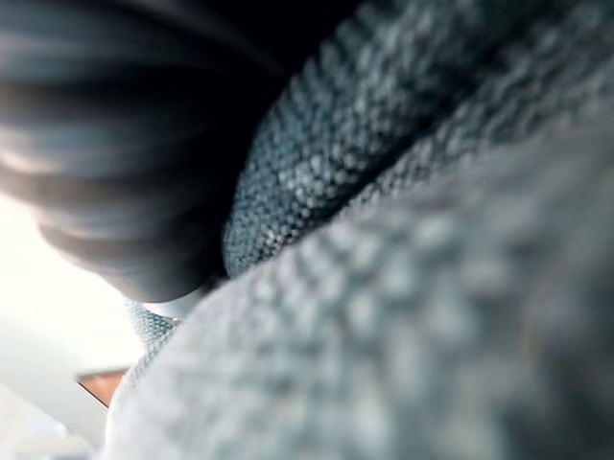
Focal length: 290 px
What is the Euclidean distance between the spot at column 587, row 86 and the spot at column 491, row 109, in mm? about 21 mm
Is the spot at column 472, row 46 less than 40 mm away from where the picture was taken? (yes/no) no
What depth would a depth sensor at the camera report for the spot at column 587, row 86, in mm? about 70 mm
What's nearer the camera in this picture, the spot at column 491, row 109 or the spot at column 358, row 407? the spot at column 358, row 407
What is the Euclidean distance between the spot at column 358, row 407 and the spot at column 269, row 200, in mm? about 53 mm
